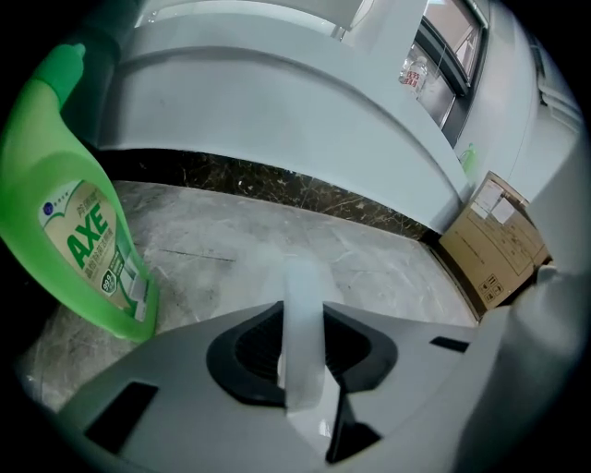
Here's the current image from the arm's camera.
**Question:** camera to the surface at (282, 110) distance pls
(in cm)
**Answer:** 23.6 cm

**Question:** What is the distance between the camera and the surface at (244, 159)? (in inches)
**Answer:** 11.3 in

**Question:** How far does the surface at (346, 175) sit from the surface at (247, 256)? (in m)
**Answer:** 0.326 m

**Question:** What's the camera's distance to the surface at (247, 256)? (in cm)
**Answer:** 21.8 cm

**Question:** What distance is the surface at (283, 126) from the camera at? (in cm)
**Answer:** 25.9 cm

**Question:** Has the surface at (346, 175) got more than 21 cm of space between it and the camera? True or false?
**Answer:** True

